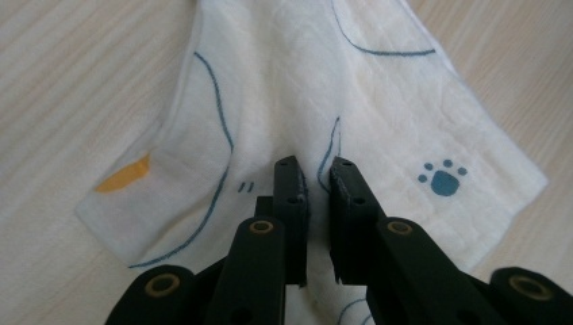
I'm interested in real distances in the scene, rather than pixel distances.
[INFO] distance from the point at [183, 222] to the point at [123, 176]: 1 in
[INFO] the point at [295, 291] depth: 3 in
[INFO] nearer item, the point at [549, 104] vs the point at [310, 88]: the point at [310, 88]
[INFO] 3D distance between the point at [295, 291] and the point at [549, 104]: 6 in
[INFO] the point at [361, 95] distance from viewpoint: 4 in
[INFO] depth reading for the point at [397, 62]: 4 in
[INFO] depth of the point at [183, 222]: 3 in
